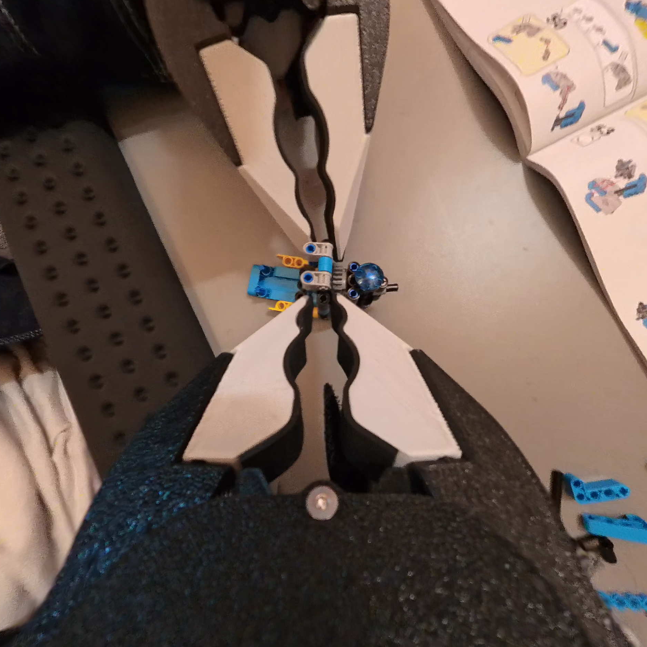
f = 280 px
Determine whether pixel (55, 82) is positioned at a distance of less than 34 cm from the camera. True or false?
=> true
How far does pixel (235, 247) lie from the point of view of this shot? In centimeters, please. A rough figure will do. Just the number.
=> 21
How far away from the viewer does pixel (519, 275) sit? In centimeters, please. A rough figure will do. Just the number.
=> 19
distance camera pixel (640, 128)
In centimeters, please. A rough figure will do. Just the number.
=> 17
Could you estimate how much farther pixel (66, 312) is from the camera than pixel (165, 461)? In centimeters, please. A rough figure will do. Just the number.
=> 13
Does pixel (392, 90) fall at a range of less than 9 cm from the camera? True or false?
=> false
